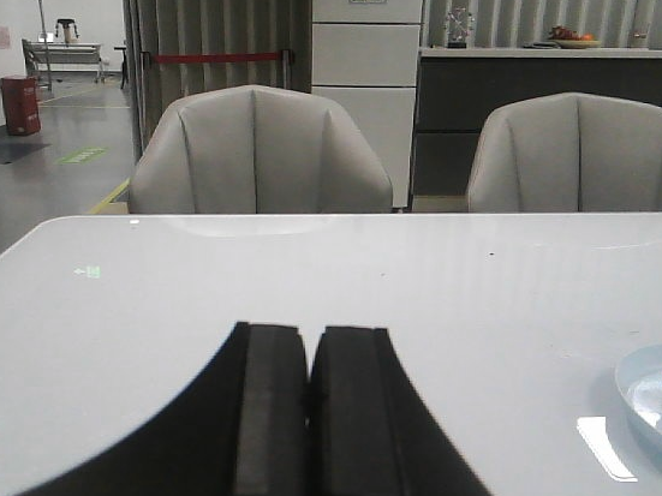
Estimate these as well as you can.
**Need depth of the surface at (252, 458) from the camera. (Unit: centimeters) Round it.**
Around 8 centimeters

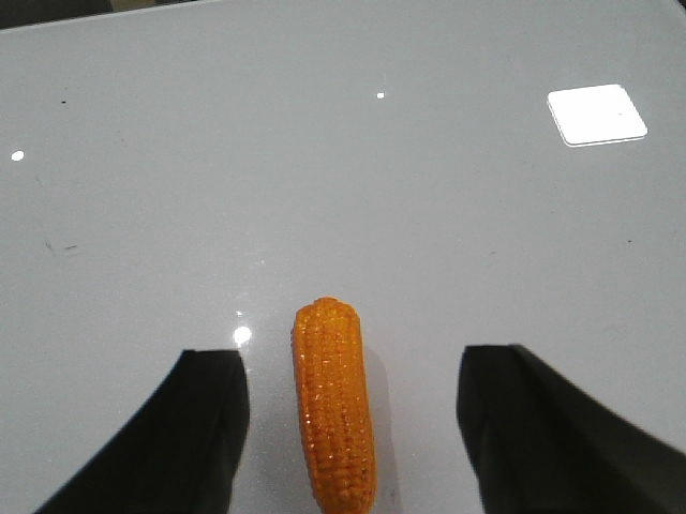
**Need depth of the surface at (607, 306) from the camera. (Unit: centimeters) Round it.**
Around 37 centimeters

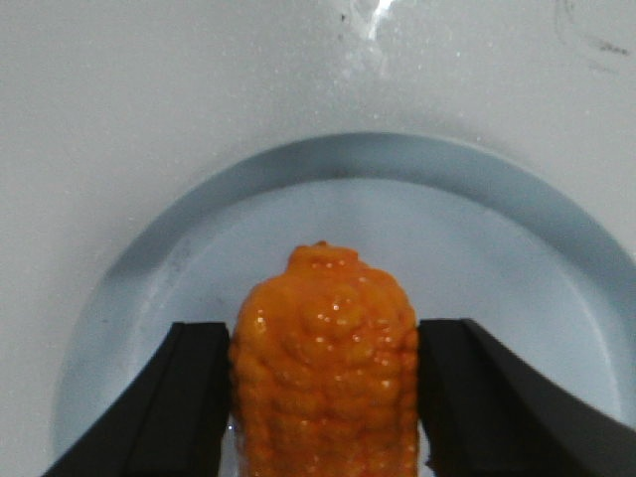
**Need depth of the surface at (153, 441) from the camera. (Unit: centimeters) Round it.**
Around 8 centimeters

